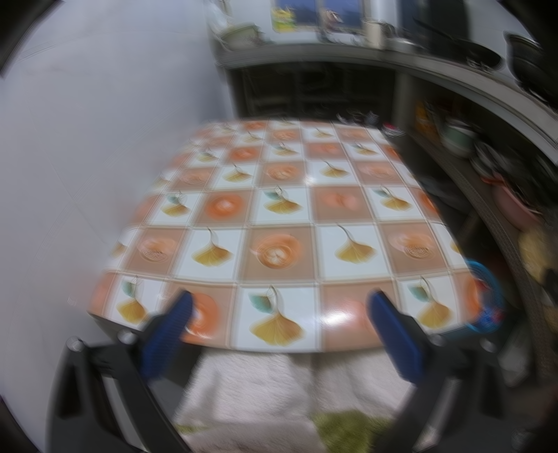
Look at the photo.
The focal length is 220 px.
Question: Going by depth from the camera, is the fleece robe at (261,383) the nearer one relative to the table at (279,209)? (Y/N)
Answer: Y

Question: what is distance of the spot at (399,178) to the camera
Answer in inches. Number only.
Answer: 14.8

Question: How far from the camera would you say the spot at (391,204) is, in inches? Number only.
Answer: 12.9

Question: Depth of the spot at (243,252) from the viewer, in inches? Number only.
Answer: 11.4

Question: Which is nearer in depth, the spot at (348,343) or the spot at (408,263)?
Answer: spot at (348,343)

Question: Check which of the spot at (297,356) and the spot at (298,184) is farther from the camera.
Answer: spot at (298,184)

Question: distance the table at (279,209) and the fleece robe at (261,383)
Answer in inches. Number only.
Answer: 9.9

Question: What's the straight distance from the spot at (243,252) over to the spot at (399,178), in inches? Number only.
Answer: 13.1

